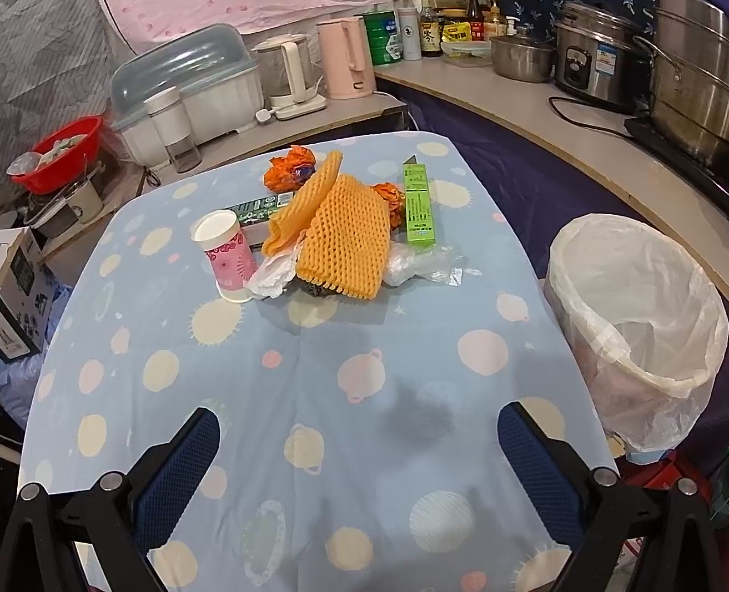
Between point (464, 340) and point (487, 171), how much farther out is the latter? A rough figure will do. Reply in plain English.
Answer: 46cm more distance.
Which object lies further away from the lens, point (162, 71) or point (451, 362)? Reply in plain English.
Answer: Point (162, 71) is further.
depth check: point (529, 103) beyond point (316, 224)?
Answer: Yes.
I need the actual distance from point (529, 103) to point (316, 224), not the on-screen one. A rough figure will do. Reply in plain English.
Answer: About 61cm.
Checking: how far is point (316, 417) from my camera right now? A rough figure will do. Reply in plain English.
Answer: Maybe 27cm.
In three-dimensional space, how far apart are point (162, 71) and point (487, 171)? A rough figure will do. Reply in plain English.
Answer: Somewhere around 85cm.
How far apart, point to point, are point (451, 362) and point (316, 417)? A rough figure will do. Reply in plain English.
Answer: roughly 13cm
